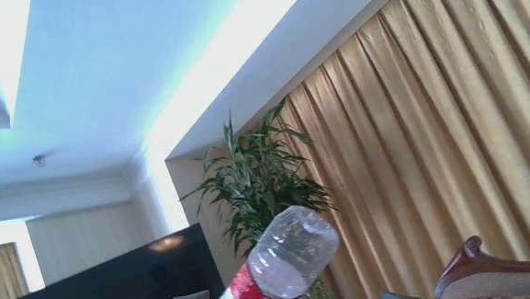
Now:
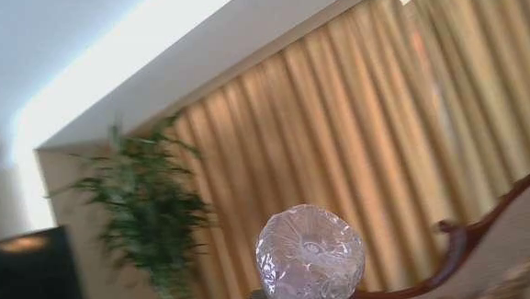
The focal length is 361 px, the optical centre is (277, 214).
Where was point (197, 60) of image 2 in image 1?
[293, 44]
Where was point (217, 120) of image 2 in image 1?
[320, 101]
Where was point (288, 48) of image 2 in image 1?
[386, 7]
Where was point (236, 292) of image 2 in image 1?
[361, 272]
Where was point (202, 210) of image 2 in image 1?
[317, 194]
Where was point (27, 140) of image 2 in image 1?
[158, 154]
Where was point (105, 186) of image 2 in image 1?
[226, 183]
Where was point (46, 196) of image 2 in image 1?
[179, 200]
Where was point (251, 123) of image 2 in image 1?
[355, 97]
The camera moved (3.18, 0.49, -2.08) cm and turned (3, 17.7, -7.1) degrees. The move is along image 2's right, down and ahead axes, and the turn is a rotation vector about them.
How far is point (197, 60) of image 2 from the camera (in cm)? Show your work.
Match in image 1: (293, 44)
Lens distortion: small
Corrected for the turn = (293, 44) rotated by (-3, -17.7, 7.1) degrees = (201, 59)
Shift in x = 201 − 197 = 4 px, too small to triangulate
Depth ≈ 213.0 cm
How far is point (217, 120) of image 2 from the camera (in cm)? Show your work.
Match in image 1: (320, 101)
Lens distortion: small
Corrected for the turn = (320, 101) rotated by (-3, -17.7, 7.1) degrees = (220, 120)
Shift in x = 220 − 217 = 3 px, too small to triangulate
Depth ≈ 273.9 cm
